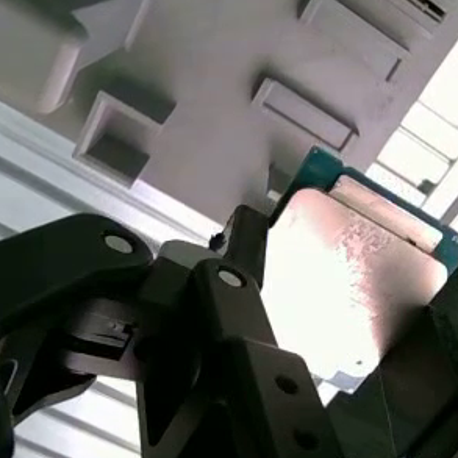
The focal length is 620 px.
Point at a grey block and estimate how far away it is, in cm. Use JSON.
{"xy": [325, 14], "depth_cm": 29.7}
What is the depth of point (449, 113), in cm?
33.9
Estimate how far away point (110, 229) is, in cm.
11.0
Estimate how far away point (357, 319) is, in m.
0.15
